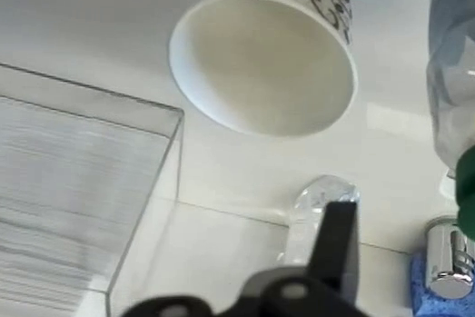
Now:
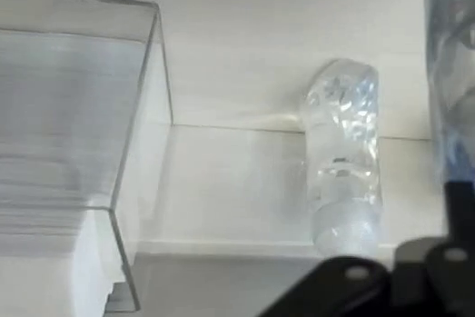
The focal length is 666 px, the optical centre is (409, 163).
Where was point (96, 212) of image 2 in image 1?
[95, 293]
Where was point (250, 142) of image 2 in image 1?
[240, 227]
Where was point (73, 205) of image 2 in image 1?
[77, 283]
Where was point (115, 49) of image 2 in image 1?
[142, 140]
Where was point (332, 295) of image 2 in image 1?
on the gripper
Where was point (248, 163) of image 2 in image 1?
[234, 247]
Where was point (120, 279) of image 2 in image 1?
out of view
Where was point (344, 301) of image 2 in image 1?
on the gripper
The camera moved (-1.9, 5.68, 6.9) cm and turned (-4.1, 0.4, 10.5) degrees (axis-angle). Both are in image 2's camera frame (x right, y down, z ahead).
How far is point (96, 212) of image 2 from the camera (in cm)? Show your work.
In image 1: (95, 293)
Lens distortion: small
Without the rotation = (95, 293) rotated by (4.1, -0.4, -10.5) degrees = (118, 299)
Disparity in y = 299 - 212 = 87 px
Pixels from centre = 299 - 163 = 136 px
Depth = (focal length * move down - pixels from centre * move ahead) / disparity = (666 * 5.68 - 136 * 6.9) / 87 = (3782.88 - 938.4) / 87 = 2844.48 / 87 = 32.7 cm
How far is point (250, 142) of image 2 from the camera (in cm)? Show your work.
In image 1: (240, 227)
Lens distortion: small
Without the rotation = (240, 227) rotated by (4.1, -0.4, -10.5) degrees = (246, 209)
Disparity in y = 209 - 142 = 67 px
Pixels from centre = 209 - 163 = 46 px
Depth = (focal length * move down - pixels from centre * move ahead) / disparity = (666 * 5.68 - 46 * 6.9) / 67 = (3782.88 - 317.4) / 67 = 3465.48 / 67 = 51.7 cm
